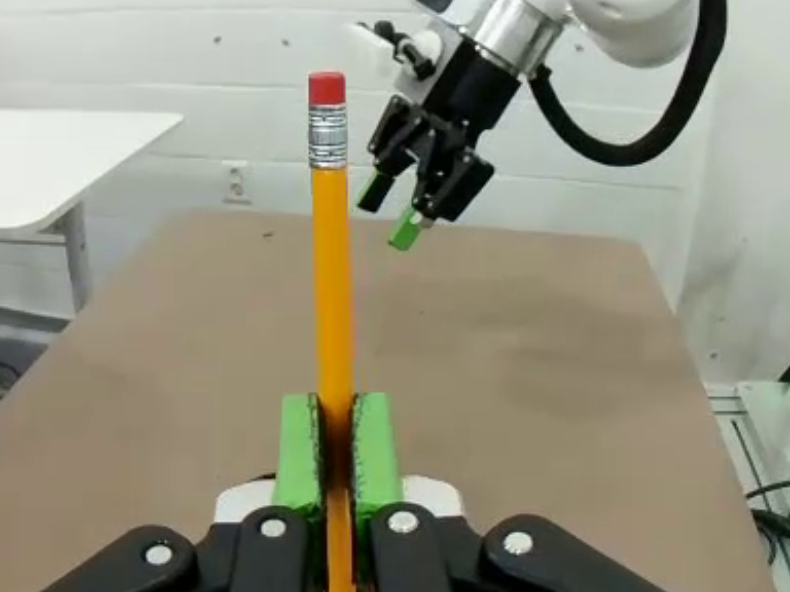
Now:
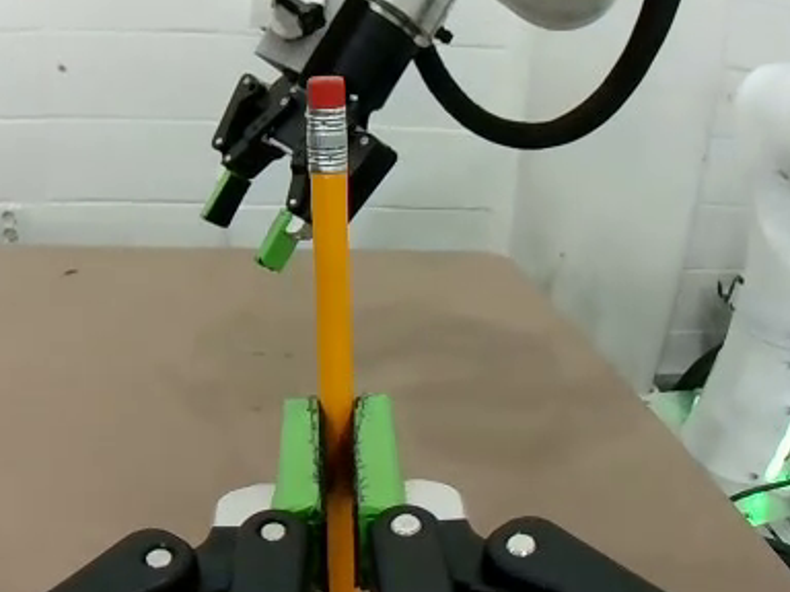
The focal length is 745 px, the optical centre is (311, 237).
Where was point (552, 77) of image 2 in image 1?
[739, 66]
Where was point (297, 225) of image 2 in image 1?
[417, 218]
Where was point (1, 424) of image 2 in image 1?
[195, 349]
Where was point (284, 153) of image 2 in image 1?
[414, 161]
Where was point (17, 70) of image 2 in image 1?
[244, 44]
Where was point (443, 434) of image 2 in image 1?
[521, 389]
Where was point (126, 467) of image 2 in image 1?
[279, 386]
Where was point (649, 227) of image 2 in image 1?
out of view
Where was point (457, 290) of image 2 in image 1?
[581, 273]
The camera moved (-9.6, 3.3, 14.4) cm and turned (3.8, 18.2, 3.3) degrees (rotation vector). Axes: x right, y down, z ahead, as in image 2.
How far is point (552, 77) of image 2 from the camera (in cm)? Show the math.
In image 1: (739, 66)
Lens distortion: too large to triangulate
Depth ≈ 158.0 cm
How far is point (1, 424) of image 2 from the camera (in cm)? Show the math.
In image 1: (195, 349)
Lens distortion: too large to triangulate
Depth ≈ 44.1 cm
